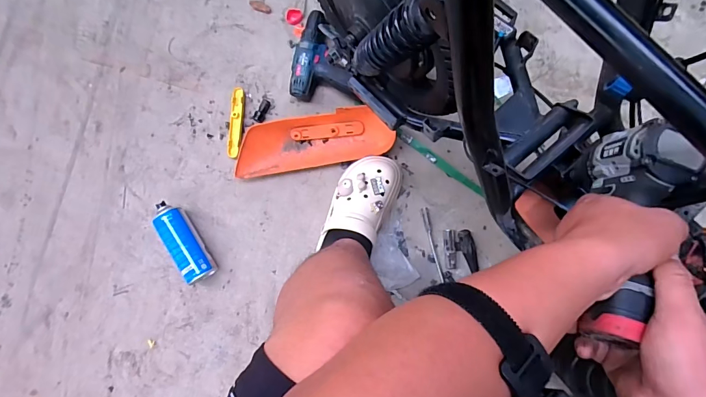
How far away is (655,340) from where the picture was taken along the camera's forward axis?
27.1cm

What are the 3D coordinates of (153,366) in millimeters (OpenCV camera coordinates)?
(-430, 361, 808)

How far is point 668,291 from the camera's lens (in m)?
0.28

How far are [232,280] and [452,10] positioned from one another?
71.4 centimetres

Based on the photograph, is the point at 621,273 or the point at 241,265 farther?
the point at 241,265

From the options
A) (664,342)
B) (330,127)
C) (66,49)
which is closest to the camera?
(664,342)

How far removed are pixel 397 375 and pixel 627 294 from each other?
0.750ft

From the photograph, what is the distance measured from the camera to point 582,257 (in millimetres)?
254

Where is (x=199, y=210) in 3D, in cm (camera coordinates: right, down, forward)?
(-34.0, 2.7, 83.0)

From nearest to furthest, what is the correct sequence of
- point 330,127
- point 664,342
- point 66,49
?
point 664,342, point 330,127, point 66,49

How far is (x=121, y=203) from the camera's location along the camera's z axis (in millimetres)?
837

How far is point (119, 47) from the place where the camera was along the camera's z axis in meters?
0.89

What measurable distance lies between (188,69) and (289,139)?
30.3 cm

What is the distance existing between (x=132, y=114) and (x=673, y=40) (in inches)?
46.37

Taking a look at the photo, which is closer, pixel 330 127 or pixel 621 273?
pixel 621 273

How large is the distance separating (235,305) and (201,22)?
65.1cm

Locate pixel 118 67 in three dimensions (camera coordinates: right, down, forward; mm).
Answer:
(-553, -309, 886)

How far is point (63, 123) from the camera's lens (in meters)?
0.88

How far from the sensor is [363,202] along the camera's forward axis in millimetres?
729

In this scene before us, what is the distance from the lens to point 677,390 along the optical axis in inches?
10.13

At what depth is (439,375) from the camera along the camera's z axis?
0.18 m

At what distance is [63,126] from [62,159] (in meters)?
0.08

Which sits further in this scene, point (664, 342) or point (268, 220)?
point (268, 220)
